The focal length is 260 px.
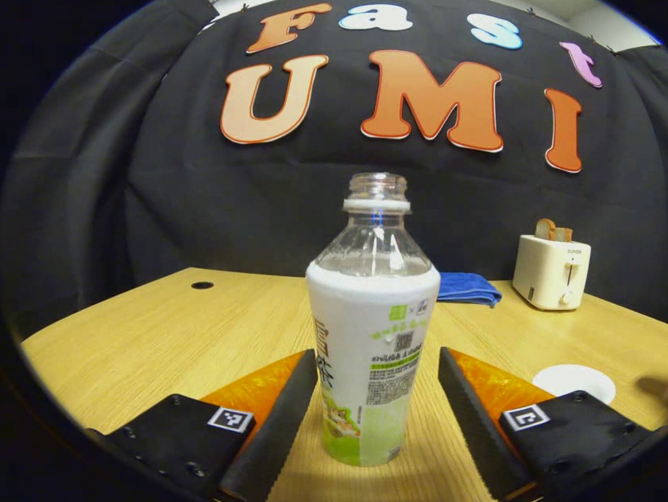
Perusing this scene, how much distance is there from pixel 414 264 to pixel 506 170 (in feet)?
2.261

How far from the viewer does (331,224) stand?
27.27 inches

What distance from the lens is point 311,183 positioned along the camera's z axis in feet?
2.197

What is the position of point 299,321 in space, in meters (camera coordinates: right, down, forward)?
(-0.063, 0.140, 0.430)

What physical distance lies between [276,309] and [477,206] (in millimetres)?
588

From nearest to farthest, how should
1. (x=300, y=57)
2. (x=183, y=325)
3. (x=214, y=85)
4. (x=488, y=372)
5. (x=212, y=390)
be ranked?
(x=488, y=372), (x=212, y=390), (x=183, y=325), (x=300, y=57), (x=214, y=85)

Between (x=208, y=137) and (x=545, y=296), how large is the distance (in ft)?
3.486

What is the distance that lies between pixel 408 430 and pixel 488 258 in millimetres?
636

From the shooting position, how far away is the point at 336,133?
0.616 m

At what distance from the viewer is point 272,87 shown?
61.1 centimetres

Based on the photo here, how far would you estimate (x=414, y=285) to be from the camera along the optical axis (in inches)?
3.86

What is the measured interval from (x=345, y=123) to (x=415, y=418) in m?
0.706

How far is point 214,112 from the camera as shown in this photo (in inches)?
26.15

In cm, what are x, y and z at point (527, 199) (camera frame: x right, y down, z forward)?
(55.7, -17.3, 57.1)

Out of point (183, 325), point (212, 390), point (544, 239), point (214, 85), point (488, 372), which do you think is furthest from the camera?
point (214, 85)

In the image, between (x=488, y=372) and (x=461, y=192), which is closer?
(x=488, y=372)

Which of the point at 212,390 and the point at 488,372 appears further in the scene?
the point at 212,390

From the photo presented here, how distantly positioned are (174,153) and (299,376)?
91.0 cm

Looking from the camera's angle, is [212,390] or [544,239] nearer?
[212,390]

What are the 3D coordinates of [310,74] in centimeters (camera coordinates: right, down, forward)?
(-9.7, -58.0, 57.5)

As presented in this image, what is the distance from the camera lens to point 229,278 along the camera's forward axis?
69.6 cm

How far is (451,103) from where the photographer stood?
20.66 inches

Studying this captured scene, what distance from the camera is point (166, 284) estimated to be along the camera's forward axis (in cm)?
57.5
